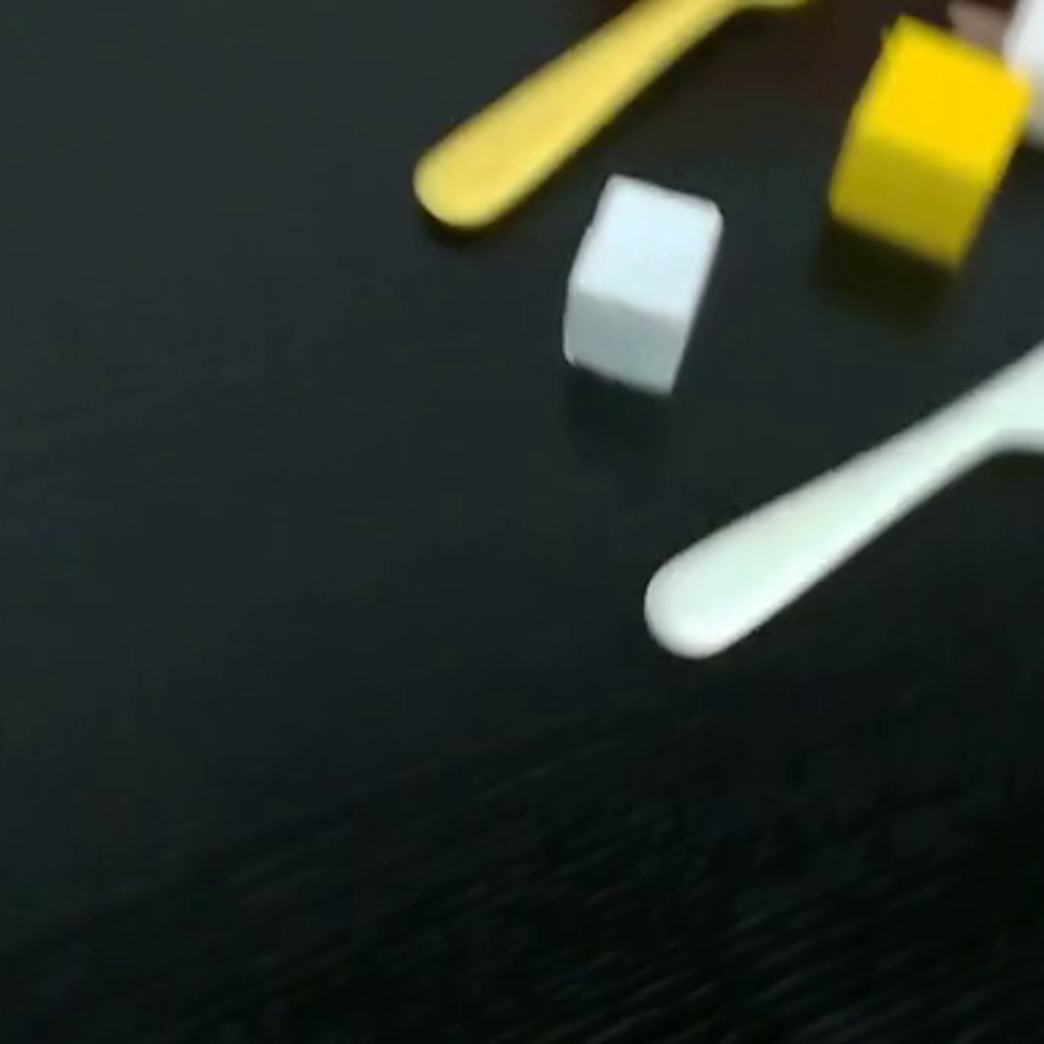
### Jaw opening for the yellow cube in centimetres? Round it. Use a full sentence.
The yellow cube measures 4 centimetres across.

### From where this photo was taken, how far away is the white charger block at (637, 286) in centimetres? Round it. Use a full sentence.
The distance between the lens and the white charger block at (637, 286) is 36 centimetres.

### Let's figure out how wide the white charger block at (637, 286) is. [centimetres] Round it. Use a full sentence.
The width across the white charger block at (637, 286) works out to 3 centimetres.

### Can you tell how far the yellow cube is from the camera in centimetres? Round it. Use a full sentence.
The distance between the lens and the yellow cube is 38 centimetres.

### Along its longest axis, how long is the white charger block at (637, 286) in centimetres? Round it. Use a full sentence.
Judging from the image, the white charger block at (637, 286) is about 4 centimetres long.

